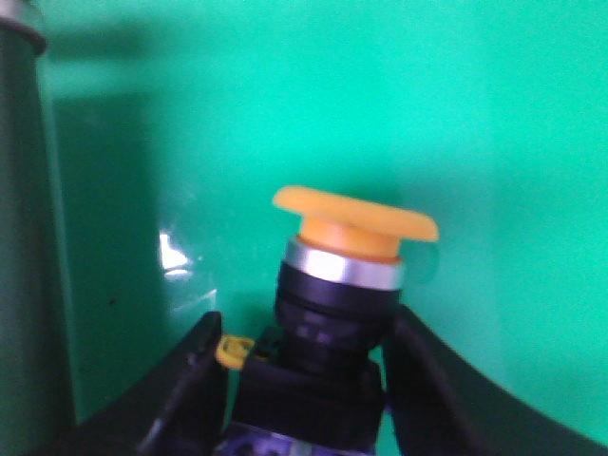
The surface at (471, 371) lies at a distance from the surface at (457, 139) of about 86 millimeters.
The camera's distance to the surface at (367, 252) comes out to 102 millimeters.
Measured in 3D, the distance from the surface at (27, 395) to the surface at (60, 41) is 104 millimeters.
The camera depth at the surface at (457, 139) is 149 millimeters.
